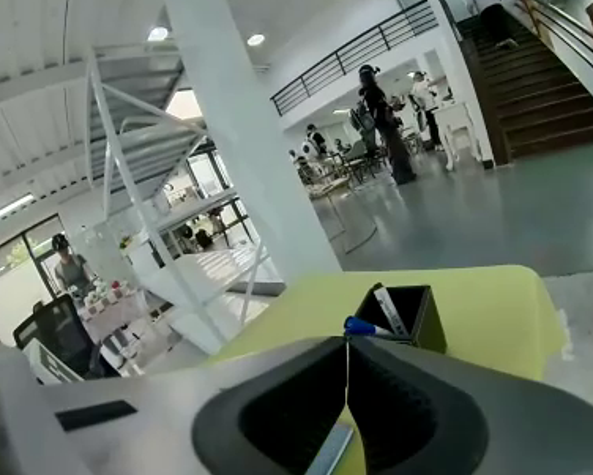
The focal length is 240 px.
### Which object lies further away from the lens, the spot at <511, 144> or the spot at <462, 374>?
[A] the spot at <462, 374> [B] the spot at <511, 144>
[B] the spot at <511, 144>

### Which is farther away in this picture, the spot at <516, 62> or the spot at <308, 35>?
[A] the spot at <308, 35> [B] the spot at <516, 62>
[A] the spot at <308, 35>

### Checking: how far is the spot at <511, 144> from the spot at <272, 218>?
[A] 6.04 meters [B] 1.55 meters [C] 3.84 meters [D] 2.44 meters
[D] 2.44 meters

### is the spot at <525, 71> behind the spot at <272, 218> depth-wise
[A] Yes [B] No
[A] Yes

